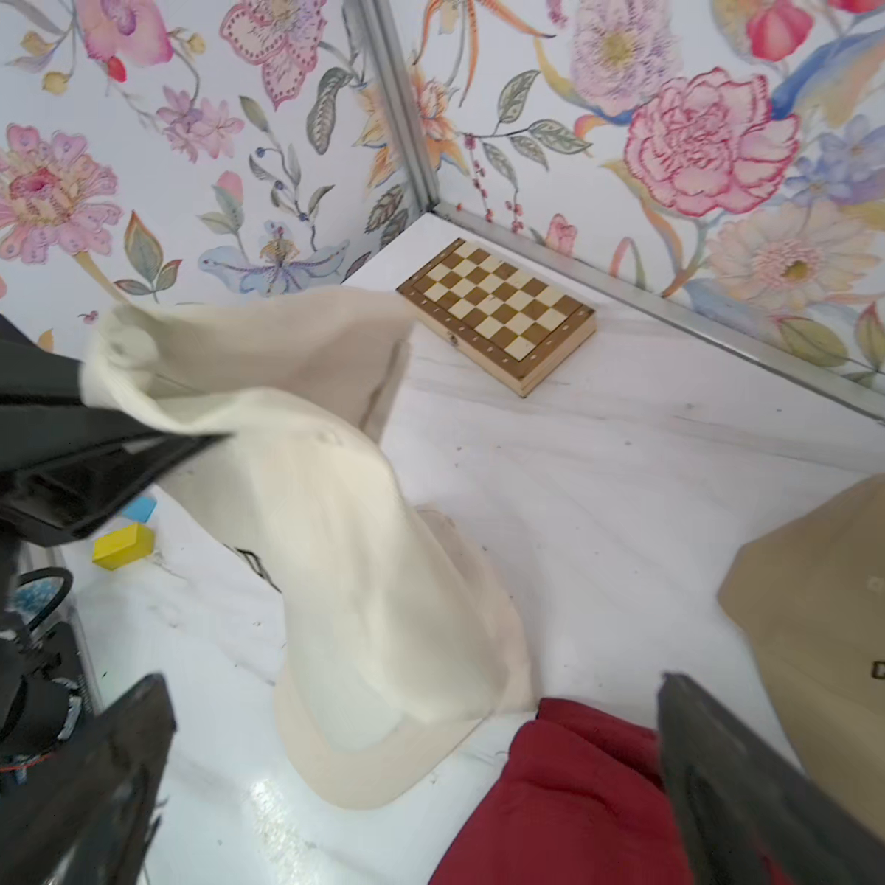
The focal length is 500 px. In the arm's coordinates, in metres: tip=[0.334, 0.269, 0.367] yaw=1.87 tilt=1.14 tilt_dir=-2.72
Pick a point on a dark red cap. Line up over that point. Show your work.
Dark red cap: at (571, 797)
Spot straight below the gripper: (534, 796)
Offset right in the picture: about 0.022 m
Offset up in the picture: about -0.001 m
Picture right, in the arm's axes = (cos(yaw), sin(yaw)) = (cos(1.87), sin(1.87)) = (-0.295, 0.956)
Picture up, in the arm's axes = (-sin(yaw), cos(yaw)) = (-0.956, -0.295)
Move = offset right * picture right + offset up * picture up = 0.022 * (-0.295, 0.956) + (-0.001) * (-0.956, -0.295) = (-0.006, 0.021) m
Goal = tip + move = (0.334, 0.269) + (-0.006, 0.021) = (0.328, 0.290) m
Distance to move = sqrt((-0.006)^2 + 0.021^2) = 0.022 m
Lined up to begin with (within 0.02 m)? 0.022 >= 0.02, so no
